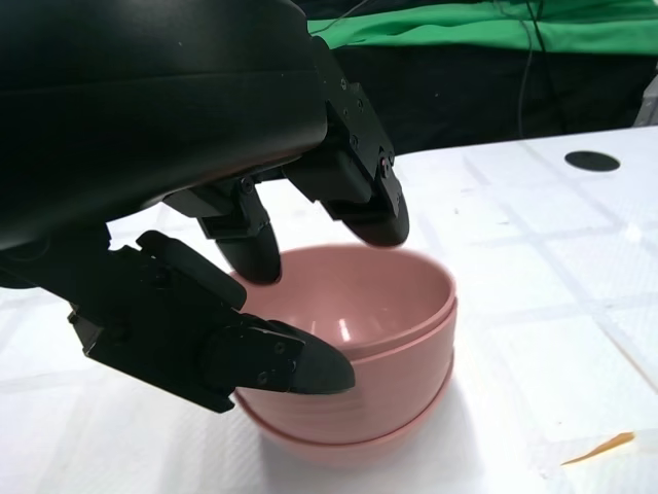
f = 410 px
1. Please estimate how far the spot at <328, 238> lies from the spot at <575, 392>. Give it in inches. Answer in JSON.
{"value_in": 9.1}
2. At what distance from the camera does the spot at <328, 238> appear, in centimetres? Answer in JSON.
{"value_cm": 38.7}
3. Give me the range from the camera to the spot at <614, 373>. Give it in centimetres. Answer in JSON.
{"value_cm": 24.8}
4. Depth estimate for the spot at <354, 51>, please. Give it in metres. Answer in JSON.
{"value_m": 0.685}
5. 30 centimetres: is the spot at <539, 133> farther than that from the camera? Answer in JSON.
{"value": true}
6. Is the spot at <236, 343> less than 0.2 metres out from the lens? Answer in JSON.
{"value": true}
